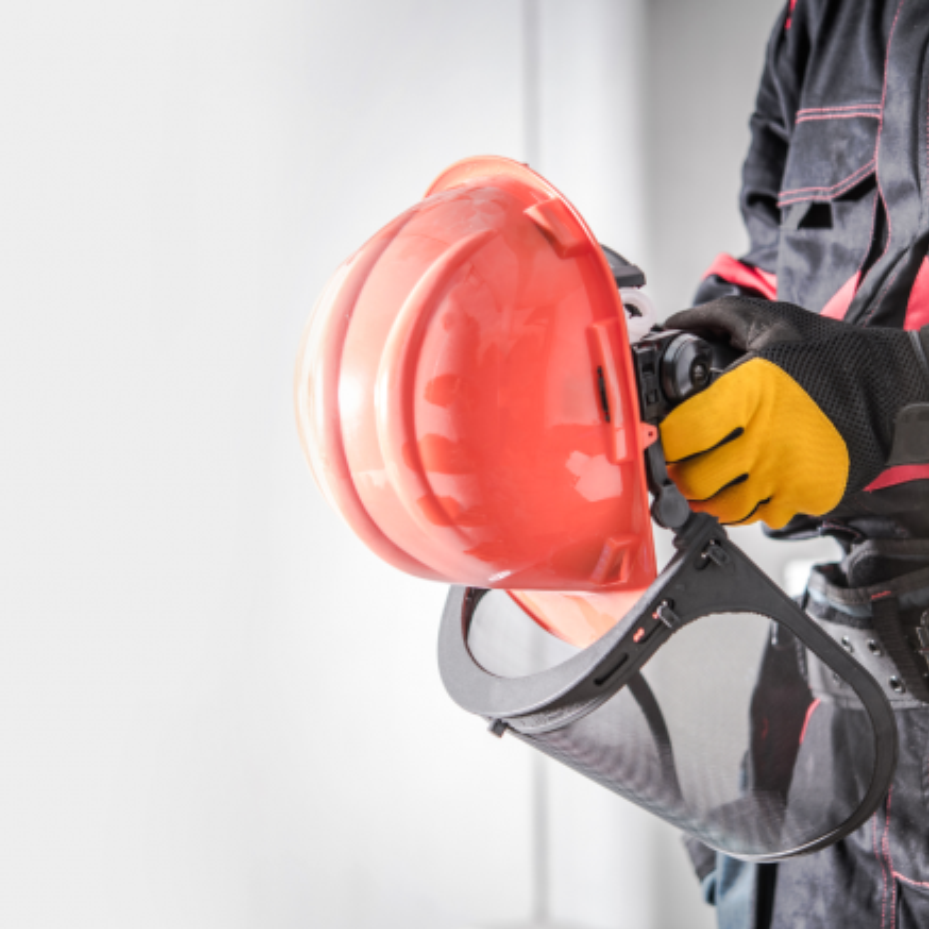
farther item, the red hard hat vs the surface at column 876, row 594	the surface at column 876, row 594
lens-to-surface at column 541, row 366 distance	65.2 cm
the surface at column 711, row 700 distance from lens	88.2 cm
